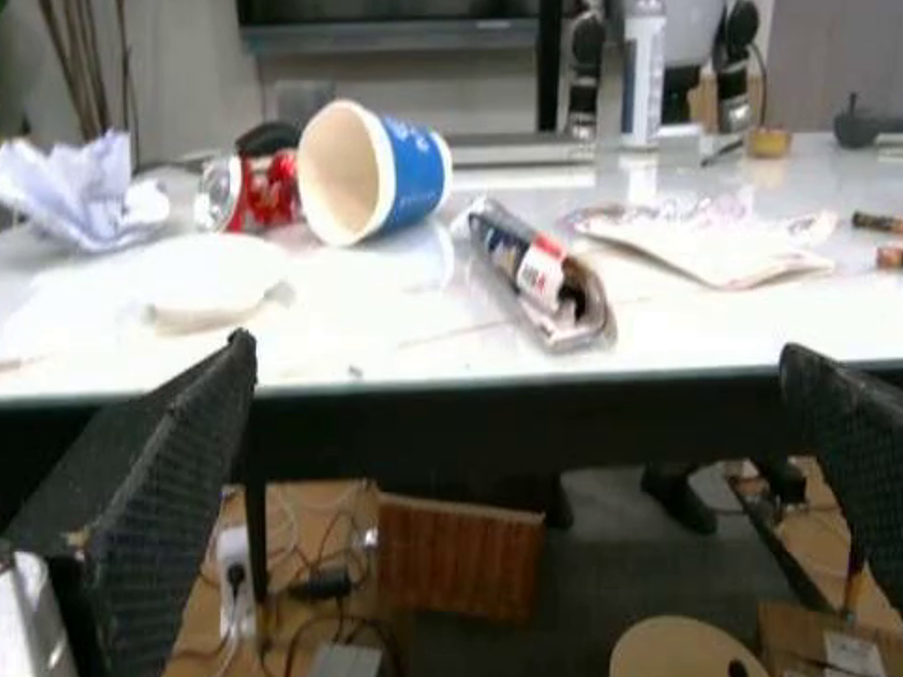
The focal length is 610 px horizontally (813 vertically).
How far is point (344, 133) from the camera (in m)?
0.486
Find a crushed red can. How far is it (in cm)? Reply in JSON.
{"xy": [243, 193], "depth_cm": 49.1}
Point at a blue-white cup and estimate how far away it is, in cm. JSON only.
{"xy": [372, 172], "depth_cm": 49.0}
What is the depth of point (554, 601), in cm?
121.0
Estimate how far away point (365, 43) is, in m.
2.413
